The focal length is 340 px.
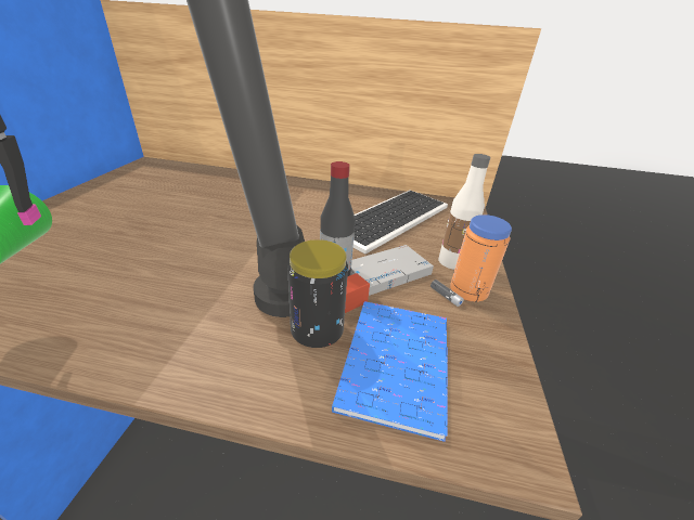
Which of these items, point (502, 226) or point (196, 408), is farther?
point (502, 226)

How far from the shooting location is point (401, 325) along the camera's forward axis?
55.8 centimetres

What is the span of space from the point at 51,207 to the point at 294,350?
773 millimetres

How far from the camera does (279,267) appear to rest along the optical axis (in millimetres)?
523

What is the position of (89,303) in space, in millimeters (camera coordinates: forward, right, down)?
(576, -434, 74)

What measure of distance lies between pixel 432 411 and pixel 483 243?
0.281 meters

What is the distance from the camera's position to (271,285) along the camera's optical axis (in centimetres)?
53.9

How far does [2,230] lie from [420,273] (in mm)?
625

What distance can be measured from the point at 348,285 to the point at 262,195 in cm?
21.1

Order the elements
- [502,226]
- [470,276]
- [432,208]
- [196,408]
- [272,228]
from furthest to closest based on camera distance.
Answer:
[432,208], [470,276], [502,226], [272,228], [196,408]

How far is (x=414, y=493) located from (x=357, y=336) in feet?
3.195

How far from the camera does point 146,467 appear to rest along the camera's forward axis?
120.3 cm

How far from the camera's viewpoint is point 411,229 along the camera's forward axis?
0.859 m

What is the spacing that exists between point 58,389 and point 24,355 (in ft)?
0.306

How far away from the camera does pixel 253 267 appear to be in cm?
68.9

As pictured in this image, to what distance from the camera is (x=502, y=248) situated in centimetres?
56.9

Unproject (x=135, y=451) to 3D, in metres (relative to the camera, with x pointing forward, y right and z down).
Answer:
(1.246, -0.772, 0.697)

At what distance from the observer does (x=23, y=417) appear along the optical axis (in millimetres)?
910

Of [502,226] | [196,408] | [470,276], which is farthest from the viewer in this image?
[470,276]

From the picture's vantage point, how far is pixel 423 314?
1.910 feet

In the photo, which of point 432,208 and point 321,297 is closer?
point 321,297

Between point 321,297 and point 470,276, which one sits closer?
point 321,297

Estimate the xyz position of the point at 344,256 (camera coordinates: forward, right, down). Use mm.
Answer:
(471, -4, -5)
